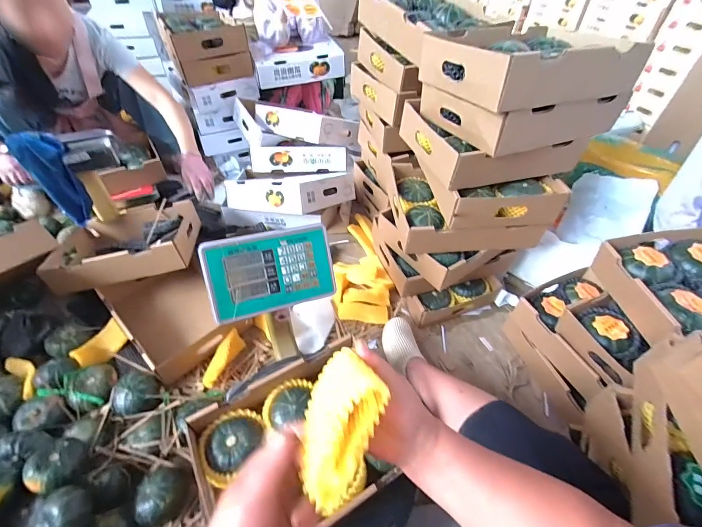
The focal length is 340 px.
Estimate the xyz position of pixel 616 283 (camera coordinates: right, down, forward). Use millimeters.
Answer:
(565, 42, 733)

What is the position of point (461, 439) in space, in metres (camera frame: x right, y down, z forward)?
(0.106, 0.168, 0.330)

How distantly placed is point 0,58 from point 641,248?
167.9cm

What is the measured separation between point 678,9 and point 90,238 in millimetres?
2131

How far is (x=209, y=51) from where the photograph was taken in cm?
124.7

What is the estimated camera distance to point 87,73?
1.090 metres

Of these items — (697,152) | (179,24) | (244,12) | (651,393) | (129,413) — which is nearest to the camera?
(651,393)

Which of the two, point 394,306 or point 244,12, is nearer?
point 394,306

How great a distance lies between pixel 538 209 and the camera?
781mm

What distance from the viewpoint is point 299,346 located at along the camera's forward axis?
91.2cm

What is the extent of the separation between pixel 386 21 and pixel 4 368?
1273 millimetres

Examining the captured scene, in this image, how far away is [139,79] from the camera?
111.5 cm

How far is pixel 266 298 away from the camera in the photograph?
26.44 inches

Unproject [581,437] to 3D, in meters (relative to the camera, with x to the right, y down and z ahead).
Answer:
(0.411, 0.311, 0.614)

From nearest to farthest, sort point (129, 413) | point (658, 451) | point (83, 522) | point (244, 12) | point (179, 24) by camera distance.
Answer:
point (658, 451) < point (83, 522) < point (129, 413) < point (179, 24) < point (244, 12)

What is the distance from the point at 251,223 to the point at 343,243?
33.2cm

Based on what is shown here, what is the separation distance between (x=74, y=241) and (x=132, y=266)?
0.950 ft

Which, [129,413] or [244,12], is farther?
[244,12]

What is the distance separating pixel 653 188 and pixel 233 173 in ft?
4.699

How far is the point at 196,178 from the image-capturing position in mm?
1124

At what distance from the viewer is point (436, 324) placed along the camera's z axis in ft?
3.271

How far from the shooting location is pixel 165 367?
793 millimetres
